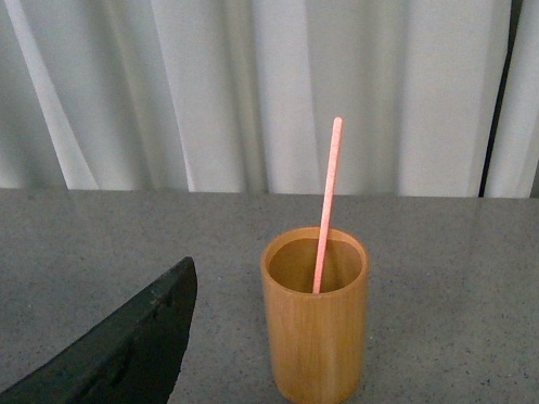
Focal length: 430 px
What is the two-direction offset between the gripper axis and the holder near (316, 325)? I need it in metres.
0.019 metres left, 0.176 metres down
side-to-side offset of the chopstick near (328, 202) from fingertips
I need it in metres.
0.011 metres left
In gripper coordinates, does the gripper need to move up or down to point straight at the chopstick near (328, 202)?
down
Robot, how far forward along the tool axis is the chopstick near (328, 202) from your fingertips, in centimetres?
21.6 centimetres
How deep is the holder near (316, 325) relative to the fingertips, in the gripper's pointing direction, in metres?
0.135 metres
